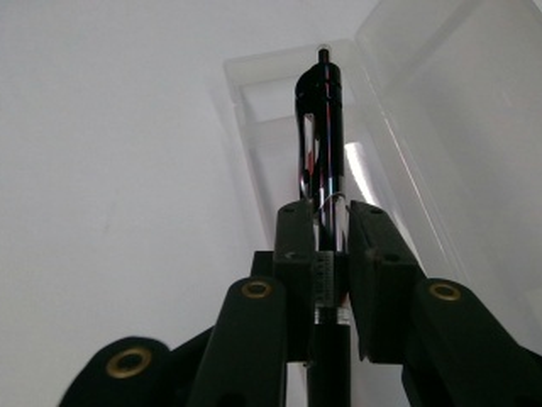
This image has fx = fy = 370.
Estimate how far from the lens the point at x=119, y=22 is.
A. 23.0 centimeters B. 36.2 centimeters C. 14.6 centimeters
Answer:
A.
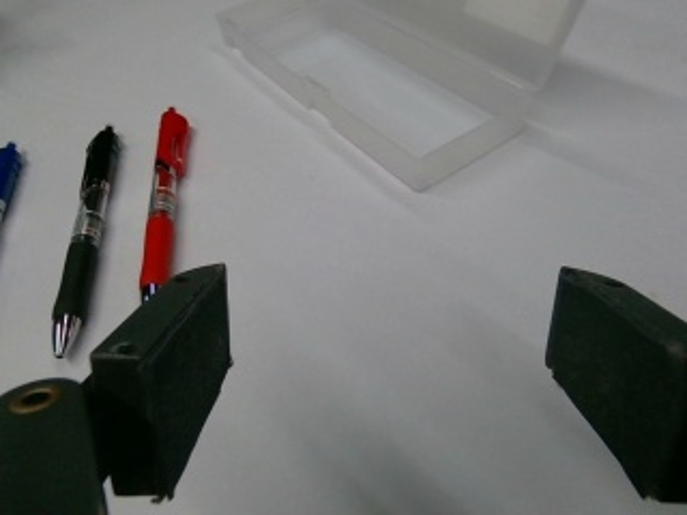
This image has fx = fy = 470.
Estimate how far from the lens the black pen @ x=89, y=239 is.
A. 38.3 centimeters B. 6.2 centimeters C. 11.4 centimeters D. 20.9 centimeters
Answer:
D.
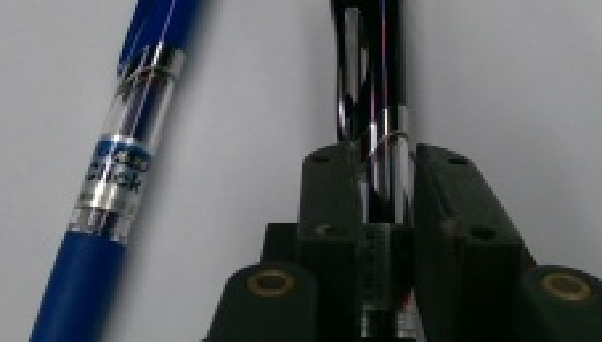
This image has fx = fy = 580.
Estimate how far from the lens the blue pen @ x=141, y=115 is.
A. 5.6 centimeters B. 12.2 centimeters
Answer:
B.
